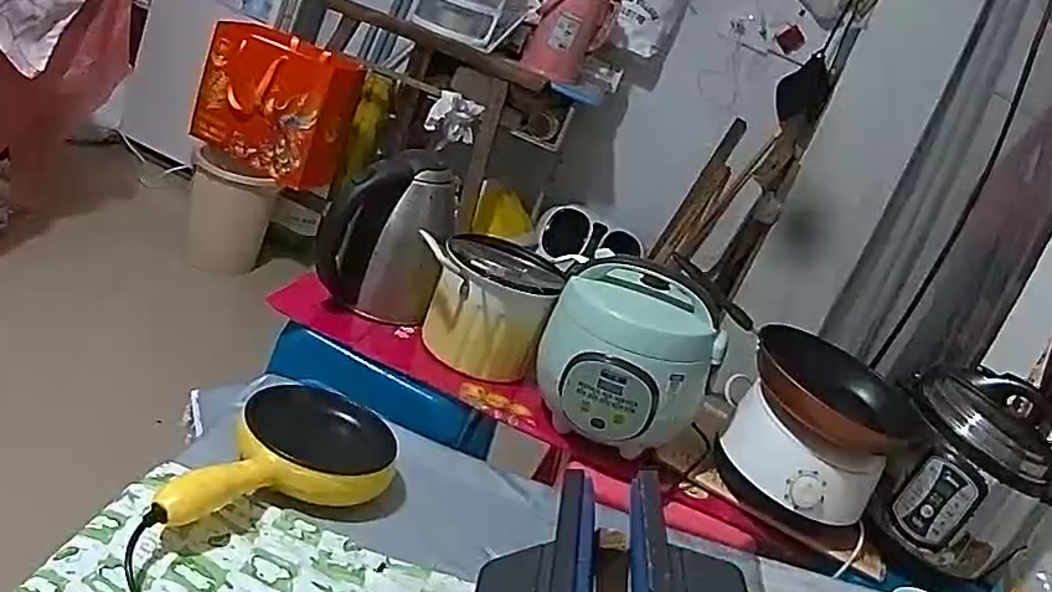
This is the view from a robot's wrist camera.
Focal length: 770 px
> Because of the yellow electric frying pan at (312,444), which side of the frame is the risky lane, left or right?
left
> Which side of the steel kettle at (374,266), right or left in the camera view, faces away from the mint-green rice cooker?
left
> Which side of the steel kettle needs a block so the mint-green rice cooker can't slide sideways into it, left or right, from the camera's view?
right
